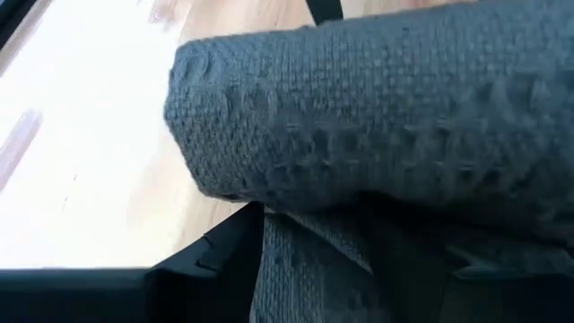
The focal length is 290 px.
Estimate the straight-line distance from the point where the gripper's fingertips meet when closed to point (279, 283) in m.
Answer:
0.031

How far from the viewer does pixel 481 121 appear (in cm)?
6.6

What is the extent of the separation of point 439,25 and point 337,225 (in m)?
0.068

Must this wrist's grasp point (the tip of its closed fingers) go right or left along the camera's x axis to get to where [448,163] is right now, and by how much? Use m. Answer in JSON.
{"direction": "right", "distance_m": 0.029}

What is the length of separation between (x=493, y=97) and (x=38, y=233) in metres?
0.235

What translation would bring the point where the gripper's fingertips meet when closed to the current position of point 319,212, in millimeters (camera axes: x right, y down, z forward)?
(1, -2, -7)

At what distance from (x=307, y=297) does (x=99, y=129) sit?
0.185m

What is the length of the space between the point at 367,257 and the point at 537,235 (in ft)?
0.157

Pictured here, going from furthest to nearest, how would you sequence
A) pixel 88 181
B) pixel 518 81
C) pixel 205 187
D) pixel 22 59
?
1. pixel 22 59
2. pixel 88 181
3. pixel 205 187
4. pixel 518 81

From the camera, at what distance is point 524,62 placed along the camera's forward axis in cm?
6.4

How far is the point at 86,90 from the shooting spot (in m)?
0.229

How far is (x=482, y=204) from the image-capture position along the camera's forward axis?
0.076 meters

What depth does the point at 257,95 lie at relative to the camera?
7.6cm

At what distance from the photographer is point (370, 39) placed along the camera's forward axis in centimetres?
7.3

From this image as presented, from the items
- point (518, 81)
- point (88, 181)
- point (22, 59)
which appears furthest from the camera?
point (22, 59)

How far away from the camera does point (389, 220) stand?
3.36 inches

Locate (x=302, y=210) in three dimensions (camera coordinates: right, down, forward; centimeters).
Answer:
(0.4, 1.6, 9.9)

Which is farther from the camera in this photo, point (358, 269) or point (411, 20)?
point (358, 269)

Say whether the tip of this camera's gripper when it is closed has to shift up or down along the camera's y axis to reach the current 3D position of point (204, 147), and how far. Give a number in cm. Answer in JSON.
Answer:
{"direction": "up", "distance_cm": 2.4}

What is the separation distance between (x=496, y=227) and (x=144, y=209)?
16.0cm

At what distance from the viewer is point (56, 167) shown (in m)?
0.198

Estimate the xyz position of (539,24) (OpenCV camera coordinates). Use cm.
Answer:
(5.8, -3.2, 6.6)

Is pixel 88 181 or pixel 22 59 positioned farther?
pixel 22 59

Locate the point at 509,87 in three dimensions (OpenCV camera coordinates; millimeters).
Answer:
(49, -17, 64)

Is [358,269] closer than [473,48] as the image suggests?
No

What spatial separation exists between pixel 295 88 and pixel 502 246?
0.075 m

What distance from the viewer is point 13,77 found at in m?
0.273
